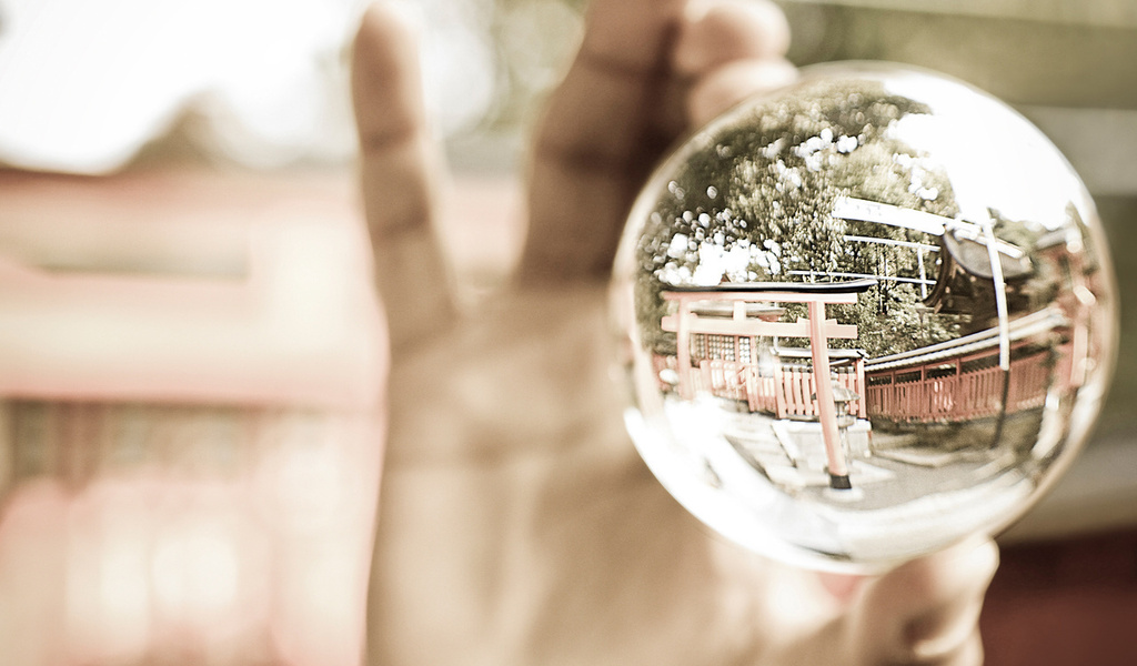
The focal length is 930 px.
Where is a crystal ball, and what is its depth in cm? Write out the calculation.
Pixel: (864, 319)
Endpoints: (680, 498), (1045, 138)
Size in pixels = sqrt((1045 - 680)^2 + (498 - 138)^2) = 513 px
Actual size: about 8.0 cm
Depth = focal length * actual size / size in pixels = 930 * 8.0 / 513 = 14.5 cm
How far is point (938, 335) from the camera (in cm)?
13.7
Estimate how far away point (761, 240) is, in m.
0.143
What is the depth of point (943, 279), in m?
0.137
